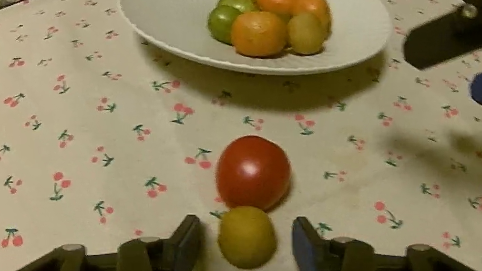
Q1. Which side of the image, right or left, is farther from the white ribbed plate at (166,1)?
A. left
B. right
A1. B

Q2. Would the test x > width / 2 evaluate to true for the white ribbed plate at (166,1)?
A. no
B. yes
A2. A

